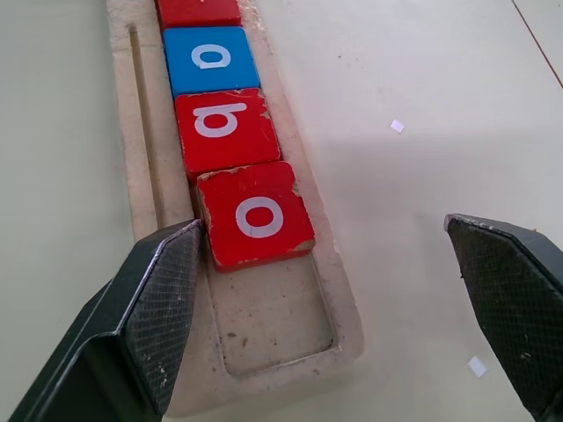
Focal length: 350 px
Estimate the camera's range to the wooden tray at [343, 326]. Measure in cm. 10.2 cm.
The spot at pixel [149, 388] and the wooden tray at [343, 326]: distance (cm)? 5.8 cm.
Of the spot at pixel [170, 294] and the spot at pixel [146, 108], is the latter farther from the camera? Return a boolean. True
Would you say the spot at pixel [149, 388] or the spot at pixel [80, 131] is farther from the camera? The spot at pixel [80, 131].
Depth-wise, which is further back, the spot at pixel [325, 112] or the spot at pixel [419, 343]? The spot at pixel [325, 112].
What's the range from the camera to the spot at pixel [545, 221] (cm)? 13.7 cm.
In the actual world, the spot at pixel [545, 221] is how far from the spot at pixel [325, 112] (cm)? 9.9 cm.
